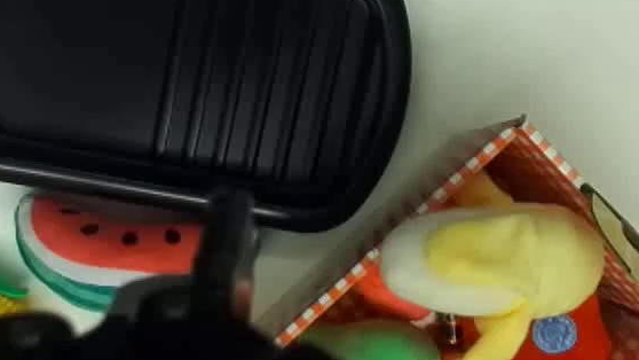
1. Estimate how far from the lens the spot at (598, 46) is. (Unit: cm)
It's 48.7 centimeters away.
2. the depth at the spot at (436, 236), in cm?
I'd say 36.4 centimeters.
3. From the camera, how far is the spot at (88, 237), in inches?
Looks like 17.5 inches.
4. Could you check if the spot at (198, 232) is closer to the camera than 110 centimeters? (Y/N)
Y
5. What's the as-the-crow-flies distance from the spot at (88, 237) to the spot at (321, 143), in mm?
Straight line: 136 millimeters.
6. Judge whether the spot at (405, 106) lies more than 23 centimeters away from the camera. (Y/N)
Y
